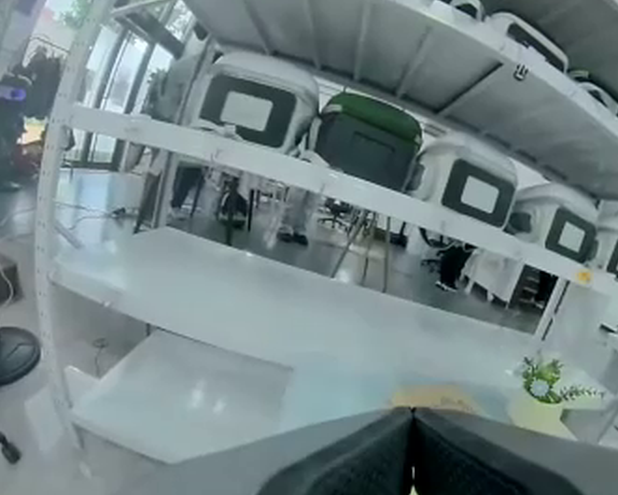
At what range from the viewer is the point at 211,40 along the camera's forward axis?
1.07 m

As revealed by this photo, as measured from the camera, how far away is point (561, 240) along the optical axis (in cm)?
65.2

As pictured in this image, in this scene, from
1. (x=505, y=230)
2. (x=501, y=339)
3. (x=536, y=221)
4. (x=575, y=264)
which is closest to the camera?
(x=575, y=264)

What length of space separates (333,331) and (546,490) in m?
0.74

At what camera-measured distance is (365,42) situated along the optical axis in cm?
73.3

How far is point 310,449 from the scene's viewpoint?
0.245 ft

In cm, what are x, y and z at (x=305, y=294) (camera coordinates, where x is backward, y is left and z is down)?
(-97.9, 1.6, 15.9)

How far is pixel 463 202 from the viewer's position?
2.290 ft

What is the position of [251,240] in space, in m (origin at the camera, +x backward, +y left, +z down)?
(-3.364, 0.661, -0.087)

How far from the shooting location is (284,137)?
2.358 ft

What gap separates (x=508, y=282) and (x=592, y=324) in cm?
220.8

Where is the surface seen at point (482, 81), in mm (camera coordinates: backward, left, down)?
(-623, -444, -485)

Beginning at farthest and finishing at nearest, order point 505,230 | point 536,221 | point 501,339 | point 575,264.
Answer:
point 501,339, point 505,230, point 536,221, point 575,264

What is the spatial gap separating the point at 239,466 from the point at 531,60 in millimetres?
779

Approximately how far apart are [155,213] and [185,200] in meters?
2.23

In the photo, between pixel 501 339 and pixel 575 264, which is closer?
pixel 575 264

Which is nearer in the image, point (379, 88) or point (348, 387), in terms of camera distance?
point (348, 387)

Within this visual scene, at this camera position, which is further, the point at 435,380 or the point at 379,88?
the point at 379,88

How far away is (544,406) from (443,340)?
0.45 m

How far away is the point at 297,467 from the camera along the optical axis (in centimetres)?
6.5

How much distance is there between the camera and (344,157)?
0.72m

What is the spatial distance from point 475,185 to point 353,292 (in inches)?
24.91

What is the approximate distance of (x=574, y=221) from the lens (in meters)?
0.63
